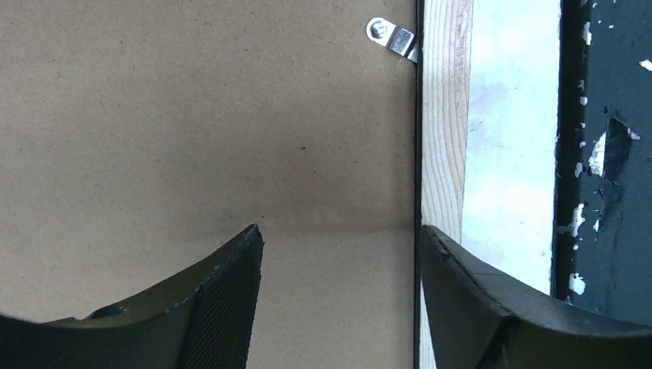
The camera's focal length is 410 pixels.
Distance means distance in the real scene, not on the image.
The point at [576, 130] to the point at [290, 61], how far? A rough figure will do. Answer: Between the point at [576, 130] and the point at [290, 61], the distance is 4 in.
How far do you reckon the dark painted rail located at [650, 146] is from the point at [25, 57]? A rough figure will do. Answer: A straight line from the dark painted rail located at [650, 146] to the point at [25, 57] would be 9 in long.
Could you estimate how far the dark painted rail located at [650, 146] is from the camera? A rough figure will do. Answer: Along the camera's viewing axis, the dark painted rail located at [650, 146] is 6 in out.
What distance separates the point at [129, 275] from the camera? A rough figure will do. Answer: By my estimate, the point at [129, 275] is 7 in from the camera.
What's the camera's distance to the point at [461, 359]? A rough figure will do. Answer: The point at [461, 359] has a depth from the camera of 4 in.
